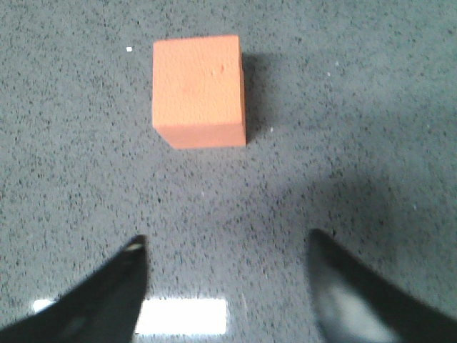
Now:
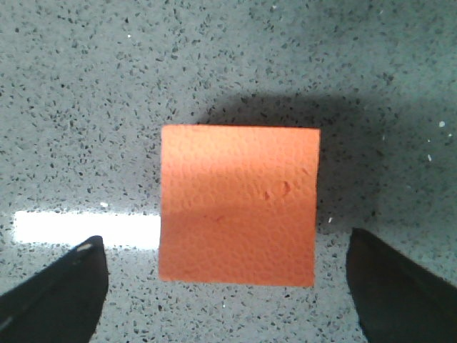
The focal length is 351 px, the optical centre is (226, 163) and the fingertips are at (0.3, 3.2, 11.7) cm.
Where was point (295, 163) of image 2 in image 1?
[226, 55]
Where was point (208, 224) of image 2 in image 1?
[180, 92]
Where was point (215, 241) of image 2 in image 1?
[184, 101]
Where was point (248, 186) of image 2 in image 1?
[202, 69]
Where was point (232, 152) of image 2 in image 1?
[192, 52]
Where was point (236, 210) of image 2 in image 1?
[196, 83]
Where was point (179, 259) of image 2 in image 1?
[164, 112]
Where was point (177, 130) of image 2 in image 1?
[161, 42]
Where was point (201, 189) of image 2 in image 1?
[175, 73]
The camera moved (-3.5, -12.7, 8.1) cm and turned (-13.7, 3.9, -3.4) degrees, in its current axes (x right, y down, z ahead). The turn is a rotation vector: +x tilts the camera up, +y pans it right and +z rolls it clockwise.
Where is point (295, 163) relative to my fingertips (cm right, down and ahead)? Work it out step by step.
Same point in image 1: (226, 55)
Lens distortion: small
Corrected for the turn = (226, 55) rotated by (13.7, -3.9, 3.4) degrees = (210, -47)
Disparity in y = -47 - 163 = -210 px
Pixels from centre = -47 - 163 = -210 px
Depth = (focal length * move down - pixels from centre * move ahead) / disparity = (351 * (-12.7) - (-210) * 8.1) / (-210) = (-4457.7 - (-1701)) / (-210) = -2756.7 / (-210) = 13.1 cm
Right of the camera = (x - centre x) * depth / focal length = (295 - 226) * 13.1 / 351 = 2.6 cm
Down from the camera = (y - centre y) * depth / focal length = (163 - 163) * 13.1 / 351 = 0.0 cm
From the fingertips = (right, down, depth) - fingertips = (2.6, 0.0, 13.1) - (0.3, 3.2, 11.7) = (2.3, -3.2, 1.4) cm
Is that point where the fingertips would close? no
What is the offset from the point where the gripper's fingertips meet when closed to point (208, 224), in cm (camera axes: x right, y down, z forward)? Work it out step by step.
Same point in image 1: (180, 92)
Lens distortion: small
Corrected for the turn = (180, 92) rotated by (13.7, -3.9, 3.4) degrees = (158, -7)
Disparity in y = -7 - 224 = -231 px
Pixels from centre = -7 - 163 = -170 px
Depth = (focal length * move down - pixels from centre * move ahead) / disparity = (351 * (-12.7) - (-170) * 8.1) / (-231) = (-4457.7 - (-1377)) / (-231) = -3080.7 / (-231) = 13.3 cm
Right of the camera = (x - centre x) * depth / focal length = (208 - 226) * 13.3 / 351 = -0.7 cm
Down from the camera = (y - centre y) * depth / focal length = (224 - 163) * 13.3 / 351 = 2.3 cm
From the fingertips = (right, down, depth) - fingertips = (-0.7, 2.3, 13.3) - (0.3, 3.2, 11.7) = (-1.0, -0.9, 1.6) cm
Is that point where the fingertips would close? no
